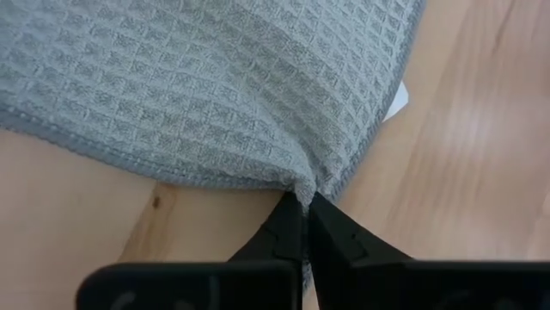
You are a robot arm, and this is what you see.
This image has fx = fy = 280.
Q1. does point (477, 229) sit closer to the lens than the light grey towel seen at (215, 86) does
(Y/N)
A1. N

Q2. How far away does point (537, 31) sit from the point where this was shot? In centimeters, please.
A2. It's 14.7 centimeters away.

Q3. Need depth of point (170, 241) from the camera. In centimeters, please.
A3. It's about 10.0 centimeters away.

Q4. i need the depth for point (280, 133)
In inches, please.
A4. Roughly 4.1 inches.

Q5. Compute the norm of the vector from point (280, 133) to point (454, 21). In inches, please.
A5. The distance is about 4.1 inches.

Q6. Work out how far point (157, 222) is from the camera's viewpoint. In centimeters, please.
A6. It's 9.8 centimeters away.

